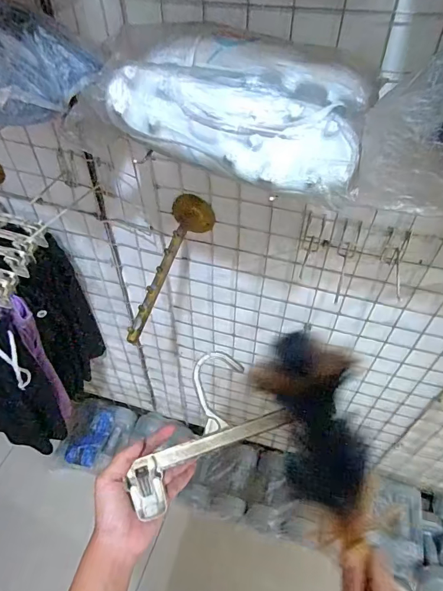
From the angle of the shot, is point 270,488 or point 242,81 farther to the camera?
point 270,488

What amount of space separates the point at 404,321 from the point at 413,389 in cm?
22.5

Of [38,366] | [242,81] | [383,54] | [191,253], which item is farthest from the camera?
[38,366]

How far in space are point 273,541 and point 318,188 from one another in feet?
3.733

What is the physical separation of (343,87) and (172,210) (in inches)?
14.62

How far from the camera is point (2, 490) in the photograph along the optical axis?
1.325 metres

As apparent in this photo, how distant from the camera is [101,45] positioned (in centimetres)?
44.4

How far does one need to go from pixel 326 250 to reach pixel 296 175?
0.312m

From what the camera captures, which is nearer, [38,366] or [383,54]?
[383,54]

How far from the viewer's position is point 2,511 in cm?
132.2

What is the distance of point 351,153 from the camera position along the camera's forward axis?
13.21 inches

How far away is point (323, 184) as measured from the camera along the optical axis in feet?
1.096

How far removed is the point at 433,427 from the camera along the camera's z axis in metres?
0.896

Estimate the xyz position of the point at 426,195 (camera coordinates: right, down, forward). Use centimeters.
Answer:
(17.8, -8.7, 33.6)

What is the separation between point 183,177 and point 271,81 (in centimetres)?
27.4

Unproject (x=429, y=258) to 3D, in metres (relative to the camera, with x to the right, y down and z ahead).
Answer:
(0.309, -0.055, 0.574)

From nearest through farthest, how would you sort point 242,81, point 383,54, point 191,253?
point 242,81 < point 383,54 < point 191,253

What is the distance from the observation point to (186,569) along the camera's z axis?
1.132 meters

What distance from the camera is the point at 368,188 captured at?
337 millimetres

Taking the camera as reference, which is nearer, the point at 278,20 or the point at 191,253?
the point at 278,20

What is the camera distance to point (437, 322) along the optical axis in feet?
2.170

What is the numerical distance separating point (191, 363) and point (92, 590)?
0.689 metres

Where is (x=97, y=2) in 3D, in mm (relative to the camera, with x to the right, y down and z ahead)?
(-134, -317, 417)
